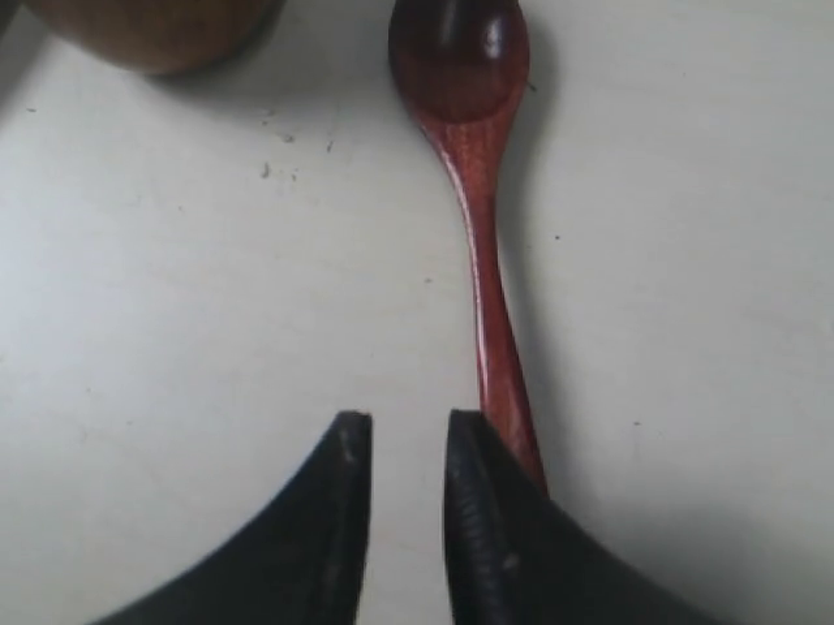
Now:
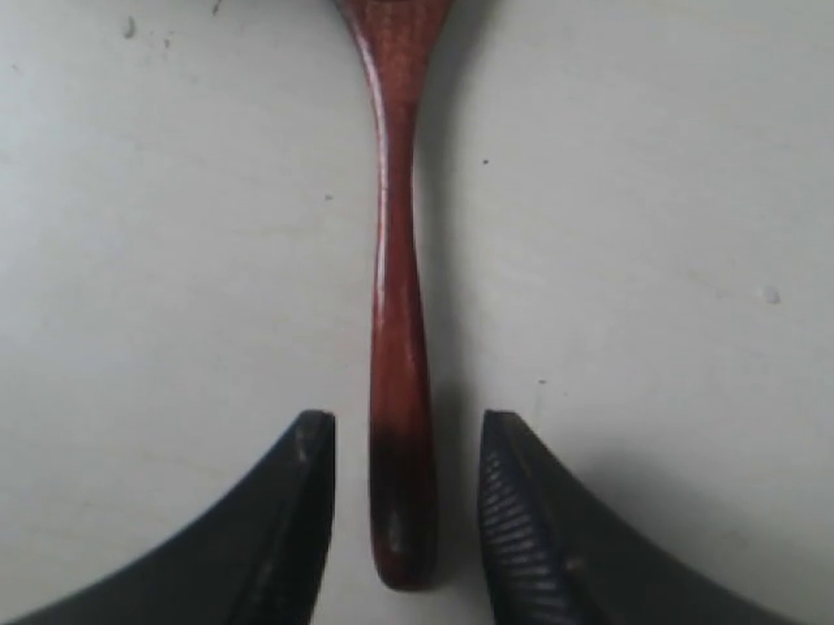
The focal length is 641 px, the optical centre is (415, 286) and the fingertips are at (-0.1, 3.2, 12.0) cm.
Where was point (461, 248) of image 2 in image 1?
[547, 311]
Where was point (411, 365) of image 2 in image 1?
[516, 410]
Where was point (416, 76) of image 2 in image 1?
[491, 175]
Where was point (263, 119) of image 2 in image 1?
[371, 225]
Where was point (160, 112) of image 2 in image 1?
[290, 229]
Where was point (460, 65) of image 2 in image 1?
[526, 164]
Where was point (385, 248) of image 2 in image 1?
[481, 313]
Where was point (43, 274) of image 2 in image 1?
[198, 366]
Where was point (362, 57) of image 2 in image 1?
[447, 167]
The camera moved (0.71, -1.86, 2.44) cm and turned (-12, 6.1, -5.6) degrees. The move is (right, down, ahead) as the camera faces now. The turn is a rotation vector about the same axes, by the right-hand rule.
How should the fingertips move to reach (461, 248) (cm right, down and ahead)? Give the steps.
In image 1: (547, 311)
Lens distortion: small
Corrected for the turn = (547, 311) rotated by (12, -6.1, 5.6) degrees = (482, 186)
Disparity in y = 186 - 248 = -62 px
Pixels from centre = 186 - 286 = -100 px
Depth = (focal length · move down - pixels from centre · move ahead) / disparity = (641 · (-1.86) - (-100) · 2.44) / (-62) = (-1192.26 - (-244)) / (-62) = -948.26 / (-62) = 15.3 cm
Right of the camera = (x - centre x) · depth / focal length = (461 - 415) · 15.3 / 641 = 1.1 cm
Down from the camera = (y - centre y) · depth / focal length = (248 - 286) · 15.3 / 641 = -0.9 cm
Offset = (right, down, depth) - fingertips = (1.1, -0.9, 15.3) - (-0.1, 3.2, 12.0) = (1.2, -4.1, 3.3) cm
Is that point where the fingertips would close? no
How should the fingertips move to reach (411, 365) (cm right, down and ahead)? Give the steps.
In image 1: (516, 410)
Lens distortion: small
Corrected for the turn = (516, 410) rotated by (12, -6.1, 5.6) degrees = (440, 279)
Disparity in y = 279 - 365 = -86 px
Pixels from centre = 279 - 286 = -7 px
Depth = (focal length · move down - pixels from centre · move ahead) / disparity = (641 · (-1.86) - (-7) · 2.44) / (-86) = (-1192.26 - (-17.08)) / (-86) = -1175.18 / (-86) = 13.7 cm
Right of the camera = (x - centre x) · depth / focal length = (411 - 415) · 13.7 / 641 = -0.1 cm
Down from the camera = (y - centre y) · depth / focal length = (365 - 286) · 13.7 / 641 = 1.7 cm
Offset = (right, down, depth) - fingertips = (-0.1, 1.7, 13.7) - (-0.1, 3.2, 12.0) = (0.0, -1.5, 1.7) cm
Is that point where the fingertips would close? no
